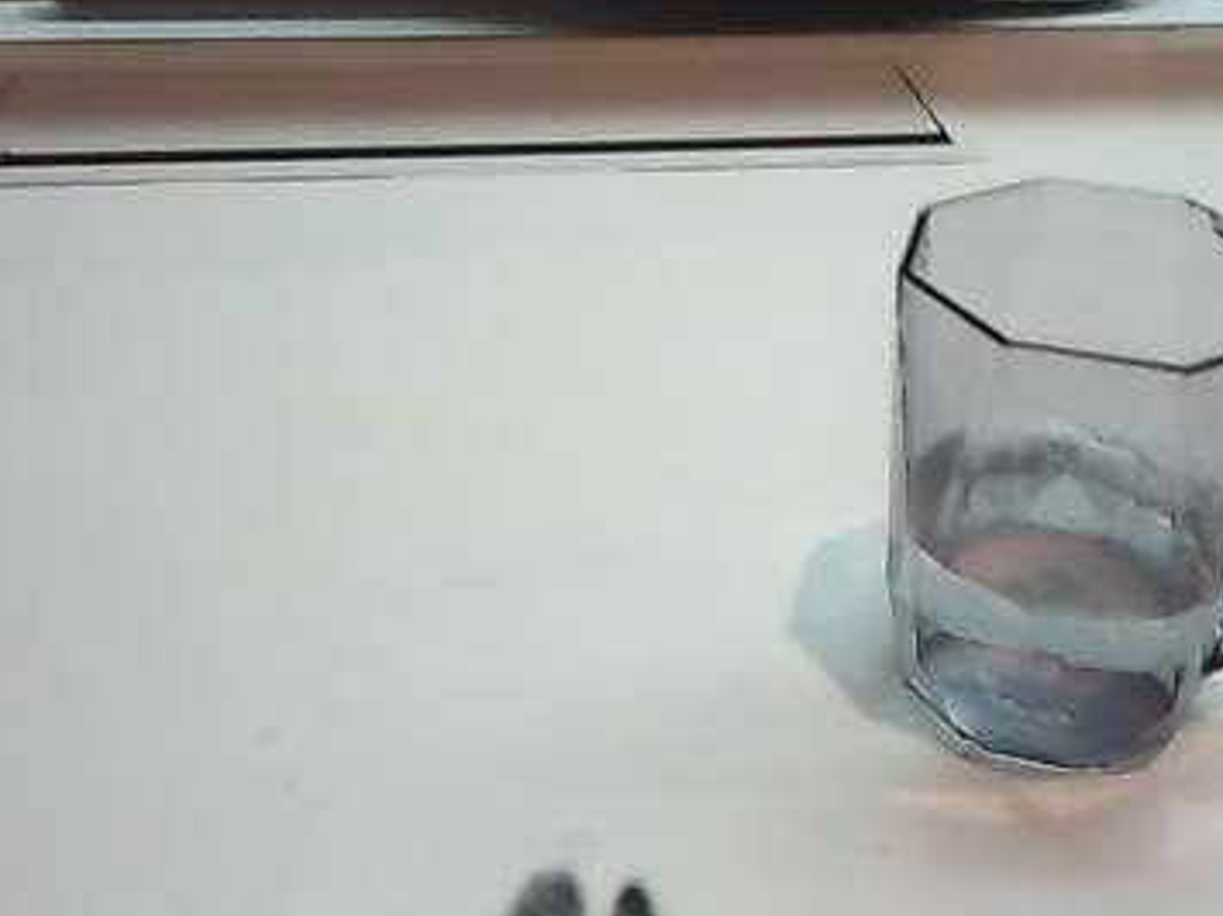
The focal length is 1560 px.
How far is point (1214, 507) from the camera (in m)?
0.294
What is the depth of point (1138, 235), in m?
0.338
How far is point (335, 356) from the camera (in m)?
0.472
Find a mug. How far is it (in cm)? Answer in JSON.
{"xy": [1155, 390], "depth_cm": 27.4}
